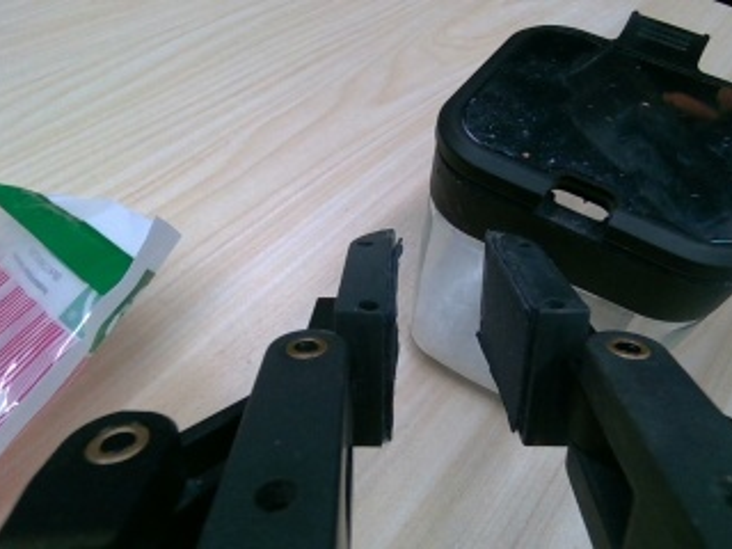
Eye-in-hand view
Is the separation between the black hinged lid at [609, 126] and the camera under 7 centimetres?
No
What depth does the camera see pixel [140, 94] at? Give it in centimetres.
Looks like 25.8 centimetres.
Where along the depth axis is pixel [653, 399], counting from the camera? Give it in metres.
It's roughly 0.060 metres from the lens.
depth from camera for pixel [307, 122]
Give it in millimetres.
I'd estimate 249 millimetres.
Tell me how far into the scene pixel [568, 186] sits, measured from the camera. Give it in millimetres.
99 millimetres, roughly.
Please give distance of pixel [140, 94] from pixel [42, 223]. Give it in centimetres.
Close to 14.1 centimetres.
